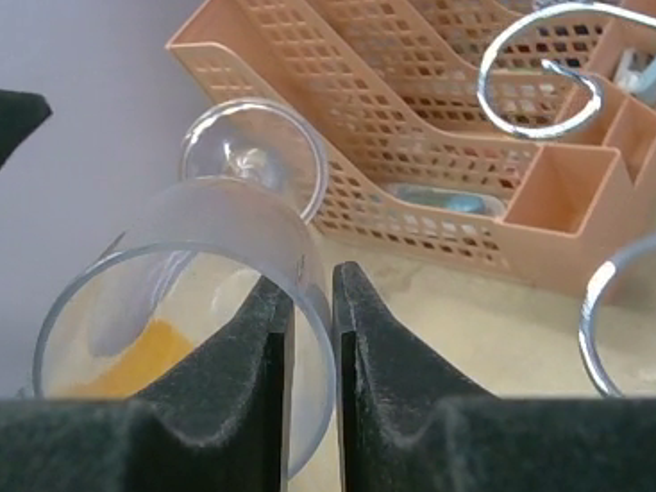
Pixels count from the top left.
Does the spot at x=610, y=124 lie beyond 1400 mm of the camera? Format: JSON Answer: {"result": false}
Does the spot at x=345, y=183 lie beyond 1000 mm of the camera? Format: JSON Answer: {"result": false}
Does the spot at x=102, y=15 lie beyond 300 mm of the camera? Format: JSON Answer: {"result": true}
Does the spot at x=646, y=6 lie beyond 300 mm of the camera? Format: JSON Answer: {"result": true}
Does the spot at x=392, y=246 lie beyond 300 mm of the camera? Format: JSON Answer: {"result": true}
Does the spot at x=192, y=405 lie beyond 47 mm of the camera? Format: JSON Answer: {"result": true}
